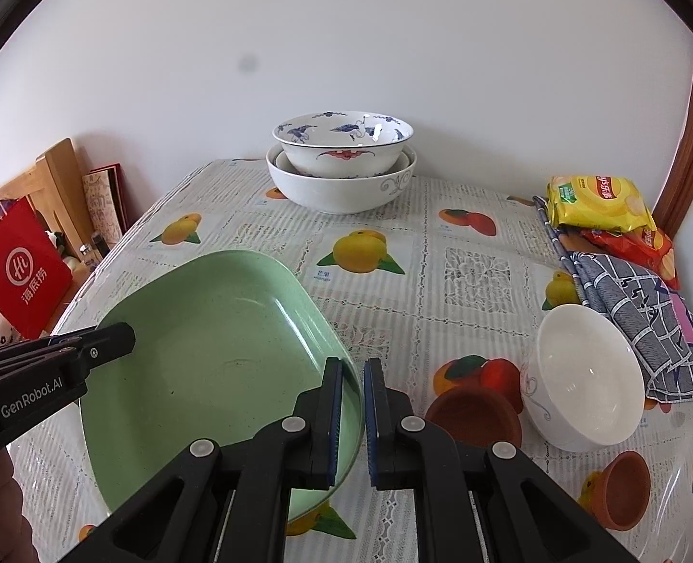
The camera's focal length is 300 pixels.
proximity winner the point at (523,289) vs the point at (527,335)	The point at (527,335).
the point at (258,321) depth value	15.6 cm.
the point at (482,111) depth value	37.8 cm.
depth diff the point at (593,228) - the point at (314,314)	18.8 cm.
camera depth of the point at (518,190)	44.6 cm.
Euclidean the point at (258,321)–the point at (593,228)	46.1 cm.
